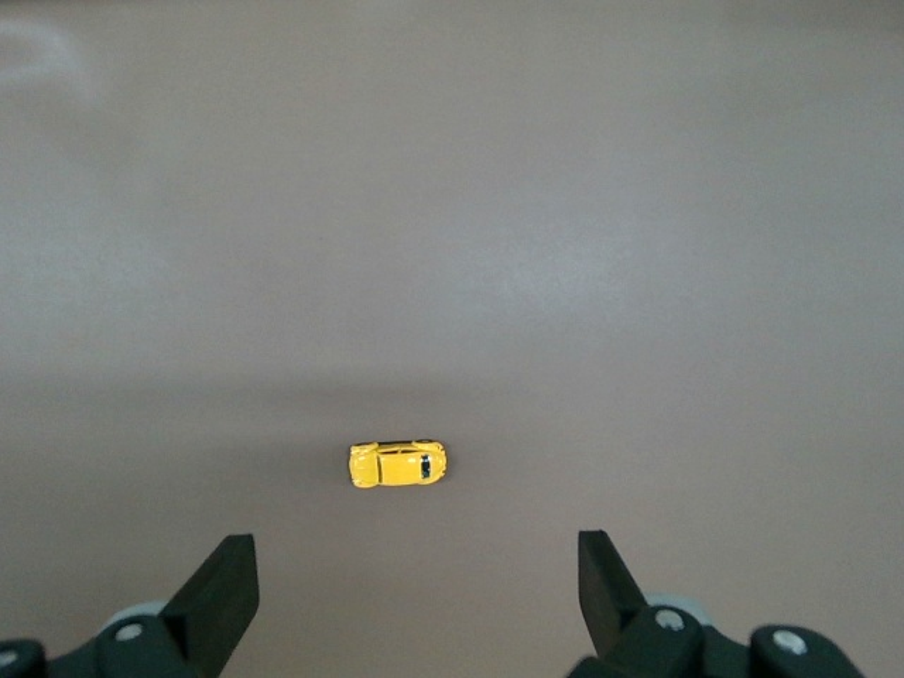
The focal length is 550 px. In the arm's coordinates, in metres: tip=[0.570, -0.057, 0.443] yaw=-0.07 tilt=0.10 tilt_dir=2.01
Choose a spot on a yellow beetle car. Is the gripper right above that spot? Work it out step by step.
Yellow beetle car: at (400, 462)
Spot straight below the gripper: (461, 381)
Gap right in the picture ≈ -0.063 m
Gap up in the picture ≈ -0.082 m
Picture right, in the arm's axes = (cos(yaw), sin(yaw)) = (cos(-0.07), sin(-0.07)) = (0.998, -0.070)
Picture up, in the arm's axes = (-sin(yaw), cos(yaw)) = (0.070, 0.998)
Move = gap right · picture right + gap up · picture up = -0.063 · (0.998, -0.070) + (-0.082) · (0.070, 0.998) = (-0.069, -0.077) m
Goal = tip + move = (0.570, -0.057) + (-0.069, -0.077) = (0.501, -0.134) m
Distance to move = √((-0.069)² + (-0.077)²) = 0.103 m
Lined up (within 0.02 m)? 0.103 ≥ 0.02, so no
